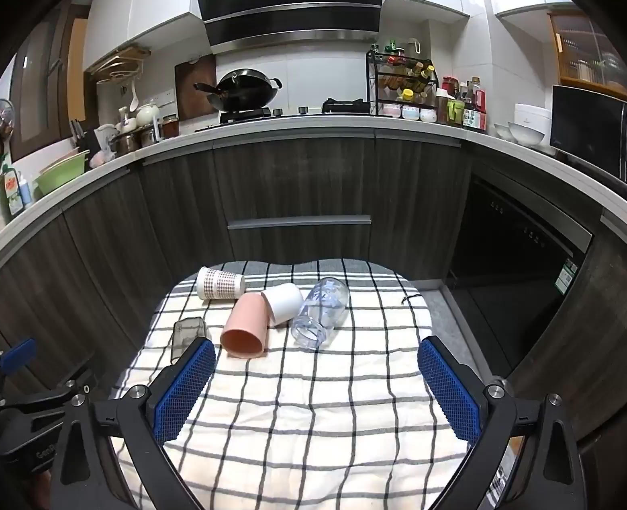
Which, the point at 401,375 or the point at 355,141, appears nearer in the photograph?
the point at 401,375

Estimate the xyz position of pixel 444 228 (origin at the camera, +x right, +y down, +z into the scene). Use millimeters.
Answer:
(581, -125, 991)

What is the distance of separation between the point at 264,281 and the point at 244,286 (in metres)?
0.06

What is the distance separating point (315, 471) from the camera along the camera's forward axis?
225 millimetres

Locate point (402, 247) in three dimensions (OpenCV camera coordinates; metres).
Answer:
(0.396, -0.034, 1.051)

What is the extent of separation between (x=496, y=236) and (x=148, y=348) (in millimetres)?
1049

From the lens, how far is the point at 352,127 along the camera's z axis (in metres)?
0.79

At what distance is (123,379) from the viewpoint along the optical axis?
321 millimetres

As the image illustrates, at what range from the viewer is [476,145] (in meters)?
0.73

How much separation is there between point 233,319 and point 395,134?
806mm

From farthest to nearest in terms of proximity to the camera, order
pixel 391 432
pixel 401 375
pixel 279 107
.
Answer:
pixel 279 107 → pixel 401 375 → pixel 391 432

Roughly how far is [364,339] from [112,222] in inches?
37.38

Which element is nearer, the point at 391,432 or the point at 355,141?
the point at 391,432

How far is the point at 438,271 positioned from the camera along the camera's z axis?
111.9 centimetres

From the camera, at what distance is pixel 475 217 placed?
81.6 cm

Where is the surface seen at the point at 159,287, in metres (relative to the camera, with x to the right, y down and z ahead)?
(-0.752, 0.150, 1.030)

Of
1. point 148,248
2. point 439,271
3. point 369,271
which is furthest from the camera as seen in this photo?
point 439,271

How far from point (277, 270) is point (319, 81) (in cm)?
116.6

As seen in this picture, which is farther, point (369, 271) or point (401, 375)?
point (369, 271)

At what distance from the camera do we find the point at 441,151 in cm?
80.9

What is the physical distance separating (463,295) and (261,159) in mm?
1000

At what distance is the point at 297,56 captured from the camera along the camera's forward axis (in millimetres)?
1060

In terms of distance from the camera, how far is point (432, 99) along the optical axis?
38.98 inches
